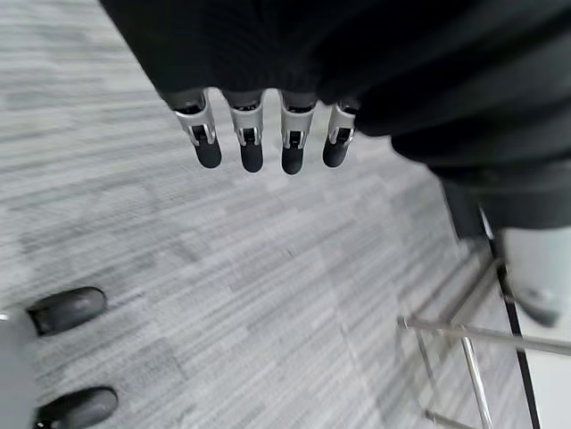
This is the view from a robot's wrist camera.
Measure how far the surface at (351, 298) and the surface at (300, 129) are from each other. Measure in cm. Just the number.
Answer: 90
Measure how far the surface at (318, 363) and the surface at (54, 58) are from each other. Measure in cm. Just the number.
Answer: 98
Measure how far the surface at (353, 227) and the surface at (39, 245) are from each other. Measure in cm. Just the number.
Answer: 86
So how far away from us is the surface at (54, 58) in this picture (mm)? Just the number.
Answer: 558
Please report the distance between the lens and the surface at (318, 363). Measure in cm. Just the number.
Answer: 85
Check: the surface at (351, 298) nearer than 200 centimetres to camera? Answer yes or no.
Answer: Yes
